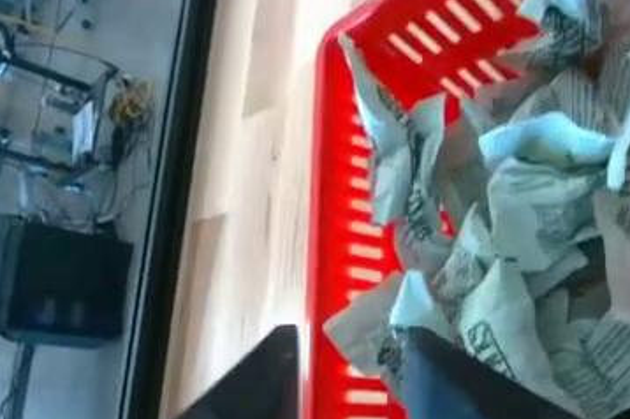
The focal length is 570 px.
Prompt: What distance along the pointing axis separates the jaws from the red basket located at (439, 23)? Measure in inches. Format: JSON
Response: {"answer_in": 3.1}

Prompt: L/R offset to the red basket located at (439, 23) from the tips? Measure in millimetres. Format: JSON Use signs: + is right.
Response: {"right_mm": 29}

